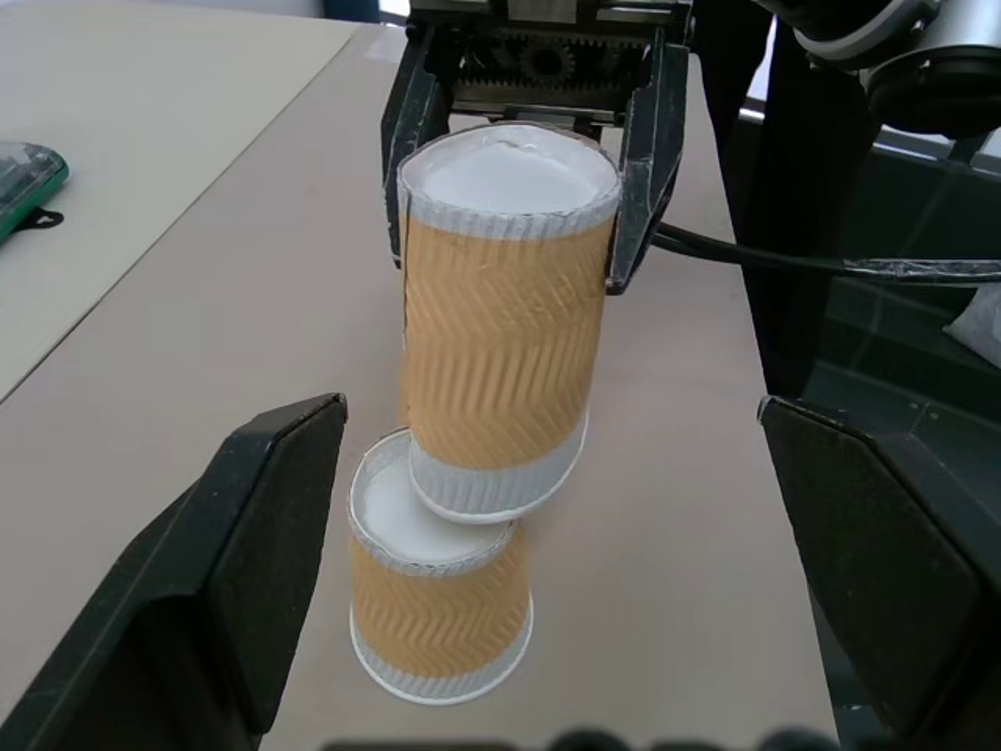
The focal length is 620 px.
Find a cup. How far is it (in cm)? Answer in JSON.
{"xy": [509, 207], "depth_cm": 12.7}
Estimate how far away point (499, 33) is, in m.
0.169
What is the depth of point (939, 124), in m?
0.278
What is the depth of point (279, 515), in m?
0.073
